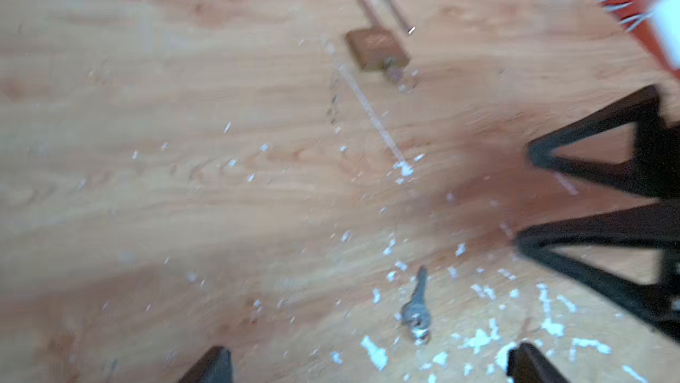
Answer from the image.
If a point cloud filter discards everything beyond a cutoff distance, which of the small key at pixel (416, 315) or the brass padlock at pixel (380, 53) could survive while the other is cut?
the small key
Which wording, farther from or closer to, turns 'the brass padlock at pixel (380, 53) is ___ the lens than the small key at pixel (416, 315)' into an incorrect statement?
closer to
